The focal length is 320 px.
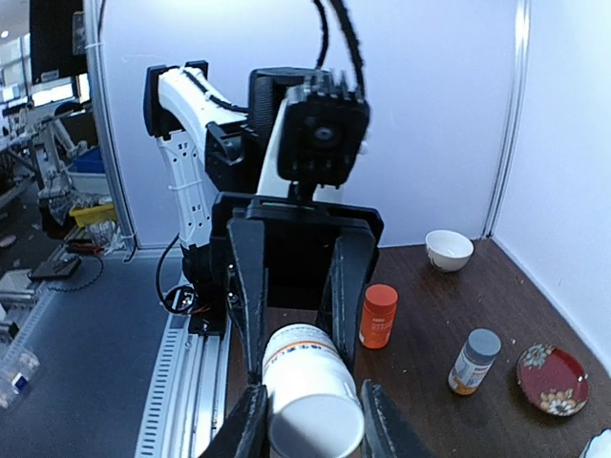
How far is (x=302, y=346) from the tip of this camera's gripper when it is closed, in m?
0.022

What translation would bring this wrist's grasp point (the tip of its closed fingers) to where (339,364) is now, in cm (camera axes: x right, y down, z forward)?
(0.8, -0.8, 1.1)

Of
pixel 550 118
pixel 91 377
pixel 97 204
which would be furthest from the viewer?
pixel 97 204

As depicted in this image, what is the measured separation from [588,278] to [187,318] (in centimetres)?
83.8

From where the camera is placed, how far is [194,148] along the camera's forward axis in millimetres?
485

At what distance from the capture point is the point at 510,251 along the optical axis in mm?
790

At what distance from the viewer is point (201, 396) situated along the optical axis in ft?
1.422

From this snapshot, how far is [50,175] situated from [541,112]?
1667 millimetres

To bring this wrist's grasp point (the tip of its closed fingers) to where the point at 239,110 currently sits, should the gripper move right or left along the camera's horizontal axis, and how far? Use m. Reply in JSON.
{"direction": "left", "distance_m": 0.080}

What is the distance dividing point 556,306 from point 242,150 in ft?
2.441

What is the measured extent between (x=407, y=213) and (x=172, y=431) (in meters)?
0.730

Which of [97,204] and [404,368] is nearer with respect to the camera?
[404,368]

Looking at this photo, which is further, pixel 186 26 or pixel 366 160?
pixel 366 160

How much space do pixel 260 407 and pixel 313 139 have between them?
4.11 inches

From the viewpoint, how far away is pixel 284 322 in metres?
0.581

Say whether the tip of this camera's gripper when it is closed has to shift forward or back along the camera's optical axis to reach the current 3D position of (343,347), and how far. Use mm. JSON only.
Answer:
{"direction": "forward", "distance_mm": 40}

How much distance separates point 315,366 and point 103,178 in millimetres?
966

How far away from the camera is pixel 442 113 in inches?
28.00

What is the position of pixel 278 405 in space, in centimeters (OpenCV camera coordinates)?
(-0.9, 5.0, 8.1)

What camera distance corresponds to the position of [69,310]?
562 millimetres

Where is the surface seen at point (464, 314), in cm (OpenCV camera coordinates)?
(31.0, 17.7, 58.6)

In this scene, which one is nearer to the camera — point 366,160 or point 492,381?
point 492,381

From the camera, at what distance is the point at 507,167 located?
777mm

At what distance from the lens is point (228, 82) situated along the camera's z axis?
62.1cm

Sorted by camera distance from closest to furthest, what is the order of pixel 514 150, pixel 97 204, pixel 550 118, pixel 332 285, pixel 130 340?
pixel 332 285, pixel 130 340, pixel 550 118, pixel 514 150, pixel 97 204

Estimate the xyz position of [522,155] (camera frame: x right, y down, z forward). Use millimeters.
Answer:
(560, -188, 714)

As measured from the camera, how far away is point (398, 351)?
20.39 inches
